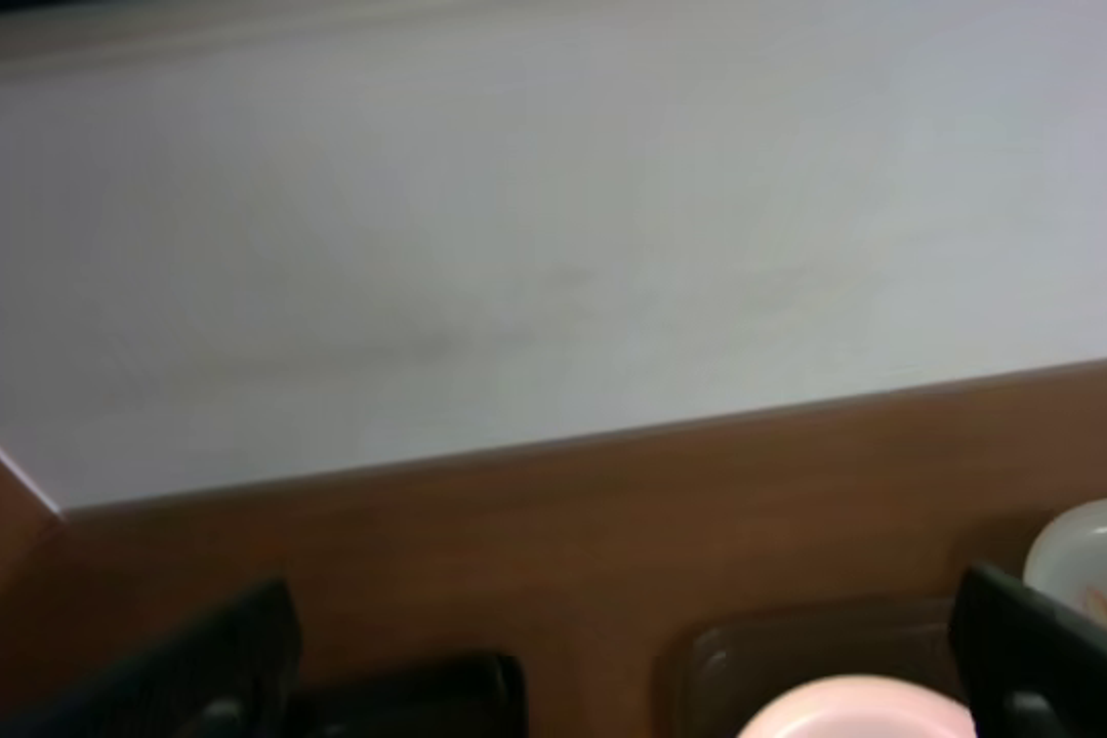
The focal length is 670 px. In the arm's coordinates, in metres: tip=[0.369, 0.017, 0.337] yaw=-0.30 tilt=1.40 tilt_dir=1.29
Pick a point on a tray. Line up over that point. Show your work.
Tray: pixel (792, 646)
Going straight down, the gripper lands: below the image
Offset right in the image: about 0.067 m
Offset up in the image: about 0.194 m
Image right, in the arm's axes = (cos(yaw), sin(yaw)) = (cos(-0.30), sin(-0.30)) = (0.955, -0.296)
Image up, in the arm's axes = (-sin(yaw), cos(yaw)) = (0.296, 0.955)
Move = offset right * image right + offset up * image up = 0.067 * (0.955, -0.296) + 0.194 * (0.296, 0.955) = (0.121, 0.165) m
Goal = tip + move = (0.369, 0.017) + (0.121, 0.165) = (0.490, 0.182) m
Length of the move = sqrt(0.121^2 + 0.165^2) = 0.205 m
Lined up already (within 0.02 m)? 0.205 >= 0.02, so no
